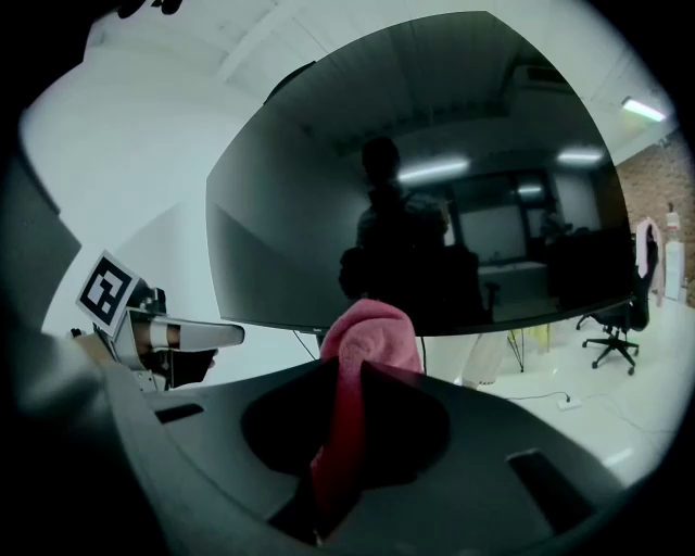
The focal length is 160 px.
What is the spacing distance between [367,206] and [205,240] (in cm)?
87.7

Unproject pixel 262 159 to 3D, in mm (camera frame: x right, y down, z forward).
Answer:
(-248, -332, 378)

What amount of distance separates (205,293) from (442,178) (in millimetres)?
1002

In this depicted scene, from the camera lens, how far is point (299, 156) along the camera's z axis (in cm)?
31.6

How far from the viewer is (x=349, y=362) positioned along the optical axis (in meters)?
0.104

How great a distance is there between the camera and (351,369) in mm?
102

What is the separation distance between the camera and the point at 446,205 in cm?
20.5

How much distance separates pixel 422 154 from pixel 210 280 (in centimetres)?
98.2

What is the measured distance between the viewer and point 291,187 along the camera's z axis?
33.7 cm

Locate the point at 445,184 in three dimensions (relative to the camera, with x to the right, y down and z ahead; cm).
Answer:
(14.0, -13.3, 20.0)

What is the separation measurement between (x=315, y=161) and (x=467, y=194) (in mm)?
288

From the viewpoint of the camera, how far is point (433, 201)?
0.213 metres

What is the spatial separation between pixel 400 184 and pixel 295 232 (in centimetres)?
23.5

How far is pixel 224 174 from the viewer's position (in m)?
0.506

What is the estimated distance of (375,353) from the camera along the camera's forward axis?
0.349 feet

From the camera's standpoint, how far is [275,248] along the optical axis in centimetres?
39.1

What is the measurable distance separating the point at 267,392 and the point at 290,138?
18.96 inches

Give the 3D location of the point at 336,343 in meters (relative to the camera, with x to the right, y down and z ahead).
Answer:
(-0.010, 0.050, 0.116)
